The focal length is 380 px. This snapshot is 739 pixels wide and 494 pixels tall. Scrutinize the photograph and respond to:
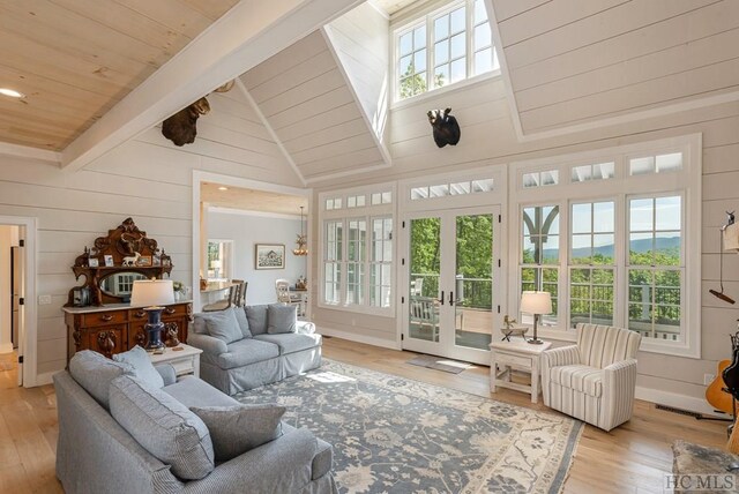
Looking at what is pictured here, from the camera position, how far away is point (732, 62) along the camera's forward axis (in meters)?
3.44

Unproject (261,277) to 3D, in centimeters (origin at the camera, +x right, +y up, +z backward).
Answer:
(-316, -89, -1105)

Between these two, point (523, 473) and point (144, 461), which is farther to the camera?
point (523, 473)

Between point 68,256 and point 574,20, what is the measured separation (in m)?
6.20

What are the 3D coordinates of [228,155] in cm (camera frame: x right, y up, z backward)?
(-229, 148, -611)

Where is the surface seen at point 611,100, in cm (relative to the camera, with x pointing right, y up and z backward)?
(262, 158, -409)

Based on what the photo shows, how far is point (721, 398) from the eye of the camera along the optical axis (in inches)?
131

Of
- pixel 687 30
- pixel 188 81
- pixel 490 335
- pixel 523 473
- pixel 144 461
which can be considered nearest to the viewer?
pixel 144 461

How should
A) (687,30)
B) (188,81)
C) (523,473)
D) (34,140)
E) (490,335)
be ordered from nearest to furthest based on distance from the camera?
(188,81), (523,473), (687,30), (34,140), (490,335)

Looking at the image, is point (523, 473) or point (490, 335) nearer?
point (523, 473)

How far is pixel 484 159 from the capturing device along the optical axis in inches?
206

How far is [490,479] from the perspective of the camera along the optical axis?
256 centimetres

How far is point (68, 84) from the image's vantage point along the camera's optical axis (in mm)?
2785

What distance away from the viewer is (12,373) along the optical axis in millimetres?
4785

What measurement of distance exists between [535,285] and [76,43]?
4.94 meters

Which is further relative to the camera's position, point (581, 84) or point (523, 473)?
point (581, 84)

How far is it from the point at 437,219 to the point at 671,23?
332cm

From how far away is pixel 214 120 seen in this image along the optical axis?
5.90 metres

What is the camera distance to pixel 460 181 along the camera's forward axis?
5.50 m

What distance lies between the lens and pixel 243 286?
26.7ft

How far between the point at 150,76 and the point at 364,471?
3.11m

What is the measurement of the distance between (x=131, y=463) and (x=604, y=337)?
4.02 meters

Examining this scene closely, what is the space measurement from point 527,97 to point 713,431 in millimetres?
3729
